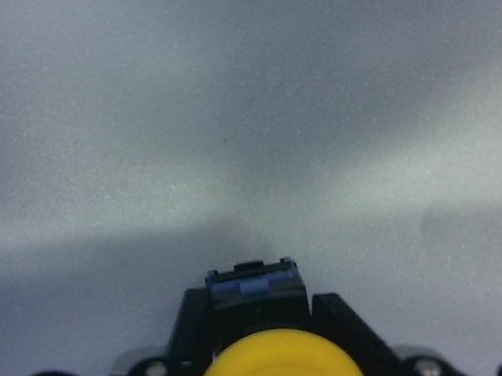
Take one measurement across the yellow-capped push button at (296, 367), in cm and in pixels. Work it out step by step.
True size ≈ 3.1 cm
Endpoints: (209, 367), (358, 367)
Size in the image = 358 - 209 = 149 px
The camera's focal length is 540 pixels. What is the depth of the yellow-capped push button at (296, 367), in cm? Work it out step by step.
Distance = focal length * true size / size in the image = 540 * 3.1 / 149 = 11.2 cm
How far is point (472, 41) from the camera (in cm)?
19.8
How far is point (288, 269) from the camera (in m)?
0.158
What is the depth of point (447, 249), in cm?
20.0
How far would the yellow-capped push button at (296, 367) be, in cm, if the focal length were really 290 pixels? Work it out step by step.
Distance = focal length * true size / size in the image = 290 * 3.1 / 149 = 6.0 cm
